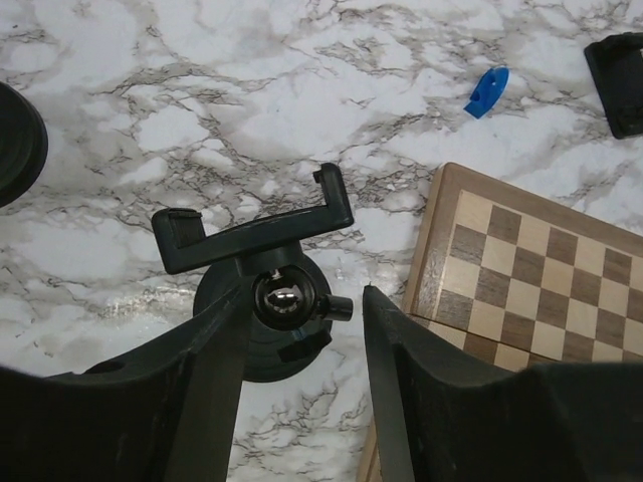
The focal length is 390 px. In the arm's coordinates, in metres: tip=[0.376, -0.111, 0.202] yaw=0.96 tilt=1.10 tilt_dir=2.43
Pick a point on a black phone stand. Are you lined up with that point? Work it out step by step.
Black phone stand: at (295, 308)
Spot straight below the gripper: (303, 297)
Offset right in the picture ≈ -0.003 m
Offset up in the picture ≈ -0.005 m
Picture right, in the arm's axes = (cos(yaw), sin(yaw)) = (cos(0.96), sin(0.96)) = (0.574, 0.819)
Picture up, in the arm's axes = (-sin(yaw), cos(yaw)) = (-0.819, 0.574)
Move = offset right × picture right + offset up × picture up = -0.003 × (0.574, 0.819) + (-0.005) × (-0.819, 0.574) = (0.002, -0.005) m
Target = tip + move = (0.376, -0.111) + (0.002, -0.005) = (0.378, -0.116) m
Distance to move = √(0.002² + (-0.005)²) = 0.005 m
Lined up (within 0.02 m)? 0.005 < 0.02, so yes
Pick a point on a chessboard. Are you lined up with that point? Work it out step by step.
Chessboard: at (523, 280)
Spot straight below the gripper: (303, 297)
Offset right in the picture ≈ 0.220 m
Offset up in the picture ≈ 0.032 m
Picture right, in the arm's axes = (cos(yaw), sin(yaw)) = (cos(0.96), sin(0.96)) = (0.574, 0.819)
Picture up, in the arm's axes = (-sin(yaw), cos(yaw)) = (-0.819, 0.574)
Move = offset right × picture right + offset up × picture up = 0.220 × (0.574, 0.819) + 0.032 × (-0.819, 0.574) = (0.100, 0.199) m
Target = tip + move = (0.376, -0.111) + (0.100, 0.199) = (0.476, 0.088) m
Distance to move = √(0.100² + 0.199²) = 0.223 m
Lined up (within 0.02 m)? 0.223 ≥ 0.02, so no
